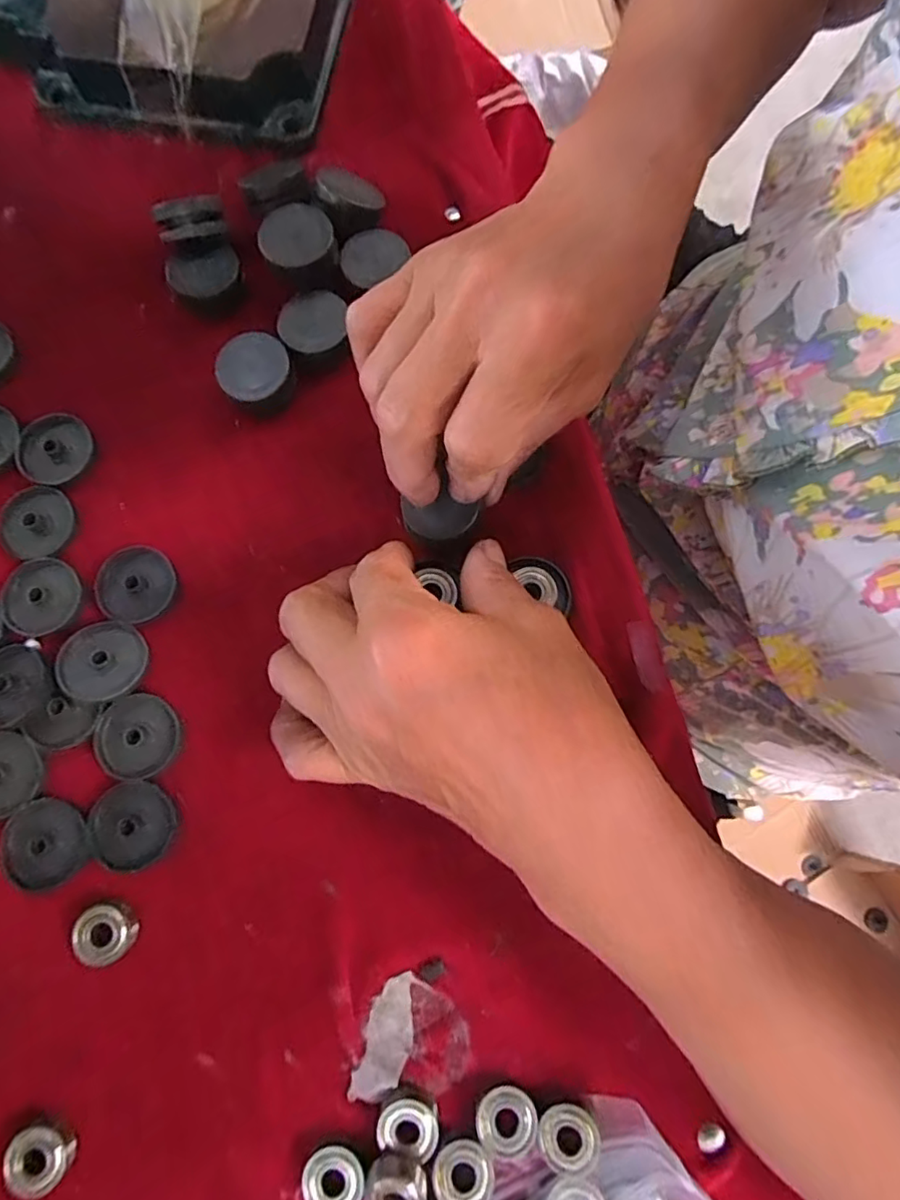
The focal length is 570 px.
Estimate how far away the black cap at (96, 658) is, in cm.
23.4
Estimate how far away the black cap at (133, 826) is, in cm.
22.3
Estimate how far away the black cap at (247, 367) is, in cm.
25.8
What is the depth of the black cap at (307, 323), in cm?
26.0
